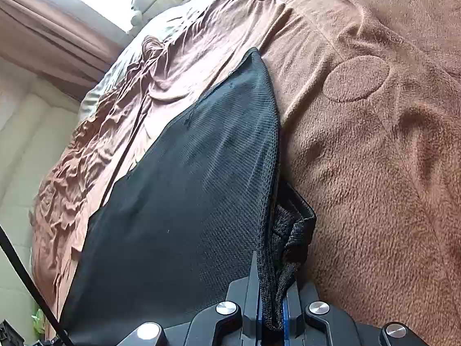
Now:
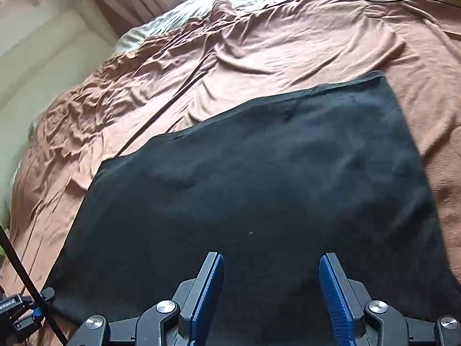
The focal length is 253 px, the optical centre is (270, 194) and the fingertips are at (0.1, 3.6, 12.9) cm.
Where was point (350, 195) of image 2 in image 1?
[224, 171]
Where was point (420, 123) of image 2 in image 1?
[293, 86]
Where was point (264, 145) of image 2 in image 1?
[175, 156]
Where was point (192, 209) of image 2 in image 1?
[141, 228]
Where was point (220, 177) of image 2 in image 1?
[154, 194]
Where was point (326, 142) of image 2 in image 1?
[211, 133]
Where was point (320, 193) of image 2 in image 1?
[207, 178]
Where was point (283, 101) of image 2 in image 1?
[186, 113]
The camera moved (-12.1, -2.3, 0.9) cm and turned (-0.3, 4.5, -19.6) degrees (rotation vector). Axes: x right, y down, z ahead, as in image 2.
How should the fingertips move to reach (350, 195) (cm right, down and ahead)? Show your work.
In image 1: (224, 171)
Lens distortion: small
Corrected for the turn = (224, 171) rotated by (0.3, -4.5, 19.6) degrees = (214, 152)
Shift in x = 214 − 350 = -136 px
Pixels from centre = 214 − 270 = -56 px
Depth = (focal length × move right − pixels from centre × move ahead) / shift = (253 × (-12.1) − (-56) × 0.9) / (-136) = (-3061.3 − (-50.4)) / (-136) = -3010.9 / (-136) = 22.1 cm
Right of the camera ≈ 7.2 cm
Down from the camera ≈ 0.1 cm
From the fingertips = (right, down, depth) − fingertips = (7.2, 0.1, 22.1) − (0.1, 3.6, 12.9) = (7.1, -3.5, 9.2) cm
Would the fingertips close on that exact spot? no
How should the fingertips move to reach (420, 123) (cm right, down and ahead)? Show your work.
In image 1: (293, 86)
Lens distortion: too large to triangulate
Depth ≈ 23.3 cm
Right of the camera ≈ 16.3 cm
Down from the camera ≈ -7.7 cm
From the fingertips = (right, down, depth) − fingertips = (16.3, -7.7, 23.3) − (0.1, 3.6, 12.9) = (16.2, -11.3, 10.4) cm
Would the fingertips close on that exact spot? no
